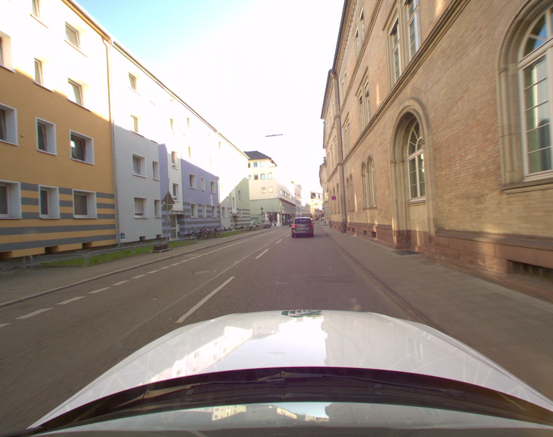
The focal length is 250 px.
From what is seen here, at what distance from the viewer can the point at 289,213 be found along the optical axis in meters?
71.7

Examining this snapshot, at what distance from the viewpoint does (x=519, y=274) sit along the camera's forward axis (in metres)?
3.91

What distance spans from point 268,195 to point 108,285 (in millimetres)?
50511

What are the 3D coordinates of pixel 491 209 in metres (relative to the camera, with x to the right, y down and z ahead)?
(4.18, -0.18, 4.43)

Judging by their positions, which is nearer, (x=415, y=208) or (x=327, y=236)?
(x=415, y=208)

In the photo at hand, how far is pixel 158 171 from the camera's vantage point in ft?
62.8

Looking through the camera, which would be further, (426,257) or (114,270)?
(114,270)

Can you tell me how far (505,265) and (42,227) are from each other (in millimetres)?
15364

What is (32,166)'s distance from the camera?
10840 mm

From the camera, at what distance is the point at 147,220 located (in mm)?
17665

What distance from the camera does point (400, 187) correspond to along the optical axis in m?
9.29

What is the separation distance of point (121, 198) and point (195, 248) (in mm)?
5259

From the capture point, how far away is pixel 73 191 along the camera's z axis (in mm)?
12727

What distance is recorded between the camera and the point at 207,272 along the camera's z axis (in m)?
7.54

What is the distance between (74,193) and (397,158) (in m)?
14.8

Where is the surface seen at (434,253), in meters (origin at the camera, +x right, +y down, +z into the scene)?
(4.37, 0.96, 6.47)

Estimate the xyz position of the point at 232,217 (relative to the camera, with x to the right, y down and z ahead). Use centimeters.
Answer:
(-568, -7, 3412)

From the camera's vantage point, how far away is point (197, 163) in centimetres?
2536

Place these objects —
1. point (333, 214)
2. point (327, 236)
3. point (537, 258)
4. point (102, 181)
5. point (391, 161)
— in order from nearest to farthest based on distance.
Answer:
point (537, 258) → point (391, 161) → point (102, 181) → point (327, 236) → point (333, 214)

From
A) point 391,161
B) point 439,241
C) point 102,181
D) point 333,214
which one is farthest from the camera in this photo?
point 333,214

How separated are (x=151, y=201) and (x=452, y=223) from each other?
18.0 meters

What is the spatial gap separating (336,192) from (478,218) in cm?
1924

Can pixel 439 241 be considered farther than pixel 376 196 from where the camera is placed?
No
